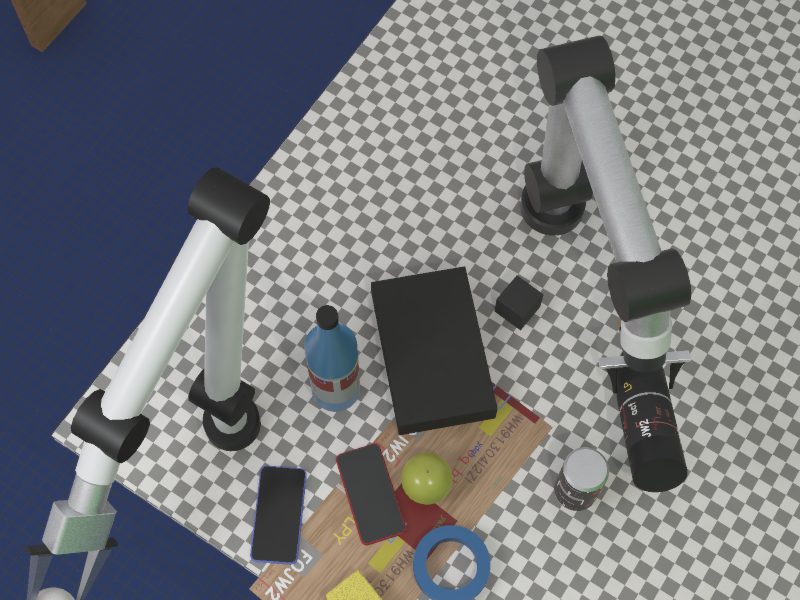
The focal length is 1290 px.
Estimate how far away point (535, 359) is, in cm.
204.4
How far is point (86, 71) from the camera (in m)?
3.28
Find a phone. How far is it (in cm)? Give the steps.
Location: (370, 494)
Endpoints: (357, 449), (385, 539)
Apparent size = √((385 - 357)² + (539 - 449)²) = 94 px
True size ≈ 14.3 cm
Depth = focal length · true size / apparent size = 1290 · 14.3 / 94 = 196.2 cm
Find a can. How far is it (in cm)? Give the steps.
Location: (581, 479)
Endpoints: (561, 469), (601, 489)
Apparent size = √((601 - 561)² + (489 - 469)²) = 45 px
True size ≈ 6.3 cm
Depth = focal length · true size / apparent size = 1290 · 6.3 / 45 = 180.6 cm
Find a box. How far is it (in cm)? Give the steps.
Location: (433, 351)
Endpoints: (419, 274), (449, 426)
Apparent size = √((449 - 419)² + (426 - 274)²) = 155 px
True size ≈ 24.7 cm
Depth = focal length · true size / apparent size = 1290 · 24.7 / 155 = 205.6 cm
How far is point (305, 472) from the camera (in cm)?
196.1
